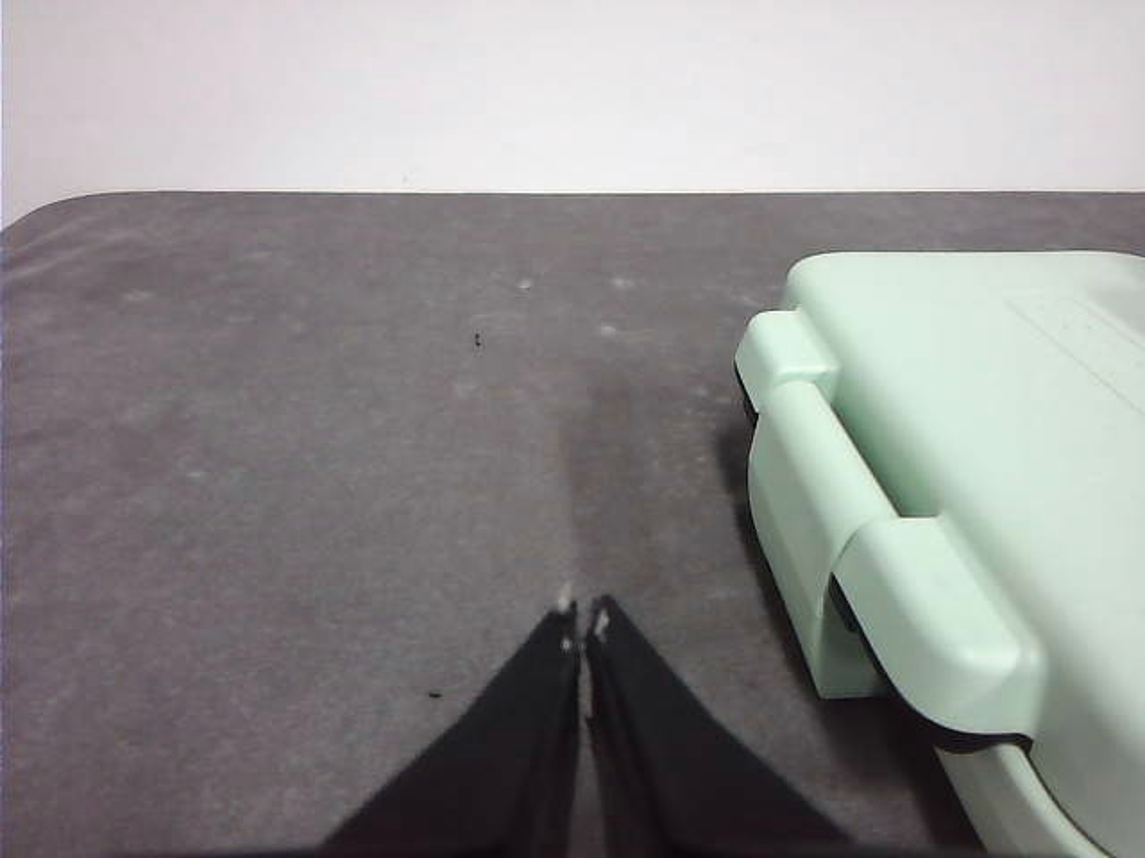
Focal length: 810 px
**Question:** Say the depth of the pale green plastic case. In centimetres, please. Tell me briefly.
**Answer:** Close to 21.5 centimetres.

